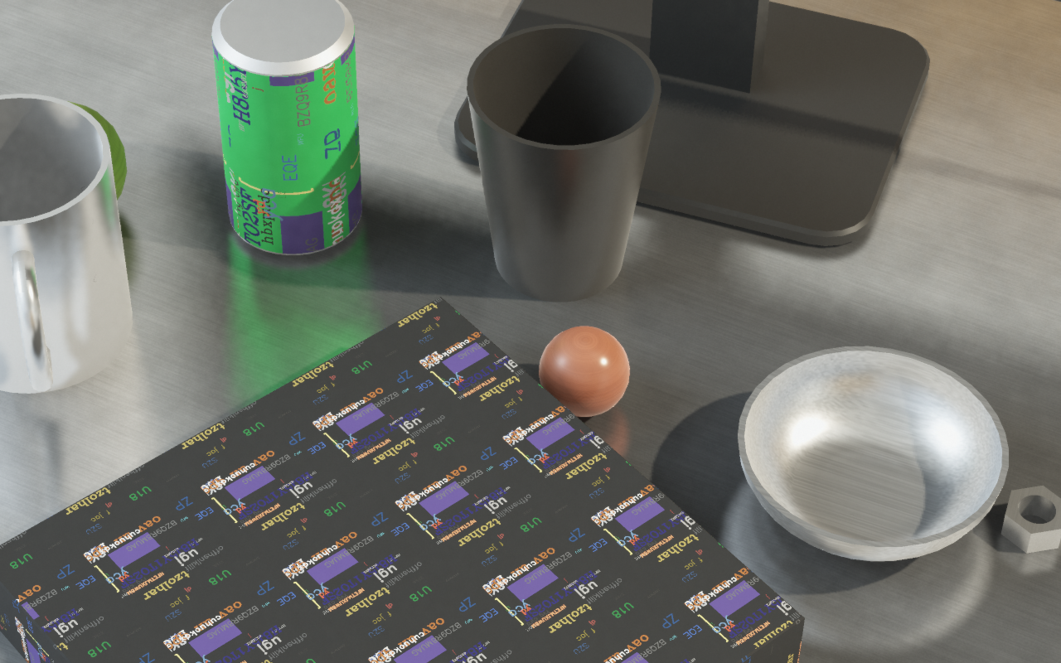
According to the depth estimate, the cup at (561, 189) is 119 cm from the camera.
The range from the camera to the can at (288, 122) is 121 cm.
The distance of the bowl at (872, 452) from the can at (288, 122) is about 31 cm.
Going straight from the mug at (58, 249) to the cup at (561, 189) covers 23 cm.
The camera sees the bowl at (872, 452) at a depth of 119 cm.
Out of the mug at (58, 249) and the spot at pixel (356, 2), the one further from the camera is the spot at pixel (356, 2).
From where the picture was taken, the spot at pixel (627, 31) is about 139 cm away.
